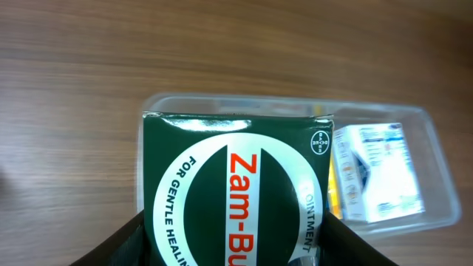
Suppose the image is cut down the middle and the two halves trade places. Would the part of the container at (352, 113) then sit in the left-hand half?
Yes
If you guide a person sharing the camera's view toward the white box at (378, 185) by clock directions, with 12 straight ahead, is it closer to 3 o'clock or 9 o'clock?
3 o'clock
